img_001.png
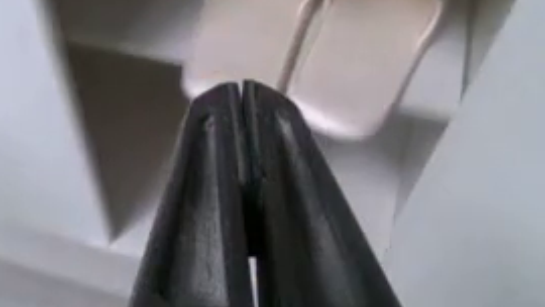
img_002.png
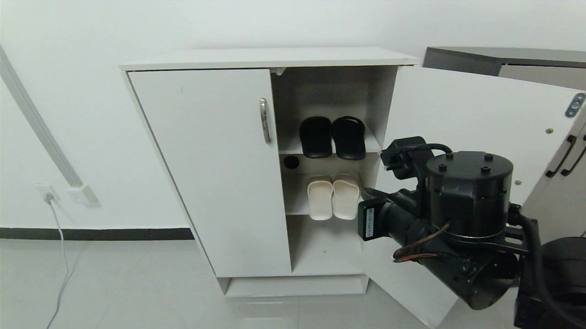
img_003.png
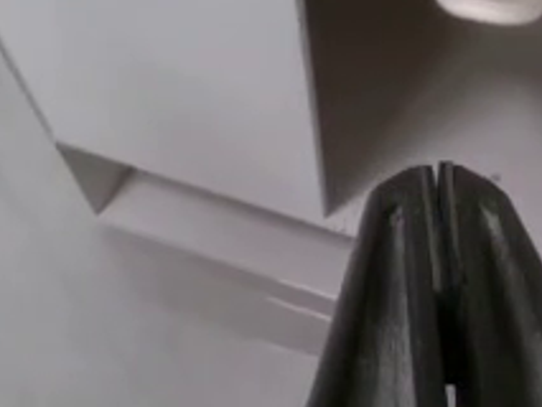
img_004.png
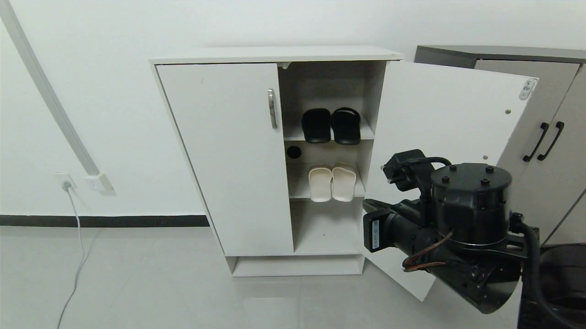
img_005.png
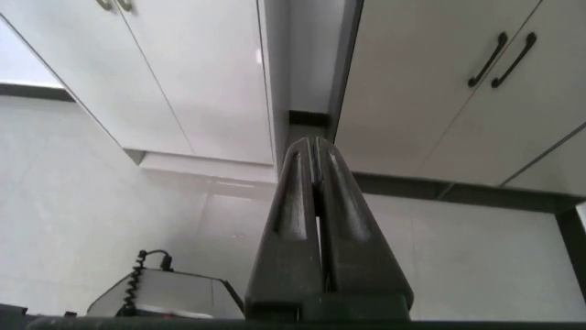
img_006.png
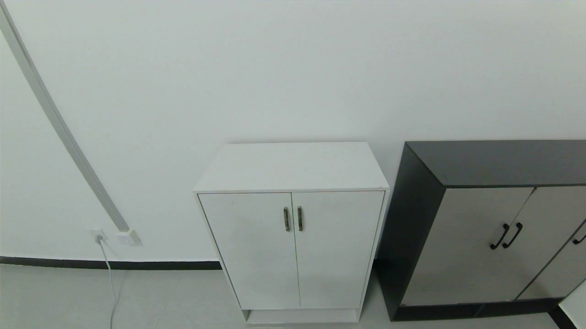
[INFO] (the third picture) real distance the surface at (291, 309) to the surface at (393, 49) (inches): 11.3
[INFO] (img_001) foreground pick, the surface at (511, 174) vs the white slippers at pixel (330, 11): surface at (511, 174)
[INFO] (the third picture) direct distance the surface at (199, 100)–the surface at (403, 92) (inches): 8.9
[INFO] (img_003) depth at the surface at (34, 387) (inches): 34.9
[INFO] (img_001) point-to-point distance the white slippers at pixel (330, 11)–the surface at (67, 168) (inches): 10.2
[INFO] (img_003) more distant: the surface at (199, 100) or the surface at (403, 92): surface at (403, 92)
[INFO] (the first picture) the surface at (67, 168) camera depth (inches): 22.4
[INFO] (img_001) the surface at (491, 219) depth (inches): 16.6
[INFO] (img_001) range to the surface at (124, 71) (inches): 31.1
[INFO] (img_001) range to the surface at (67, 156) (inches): 21.7
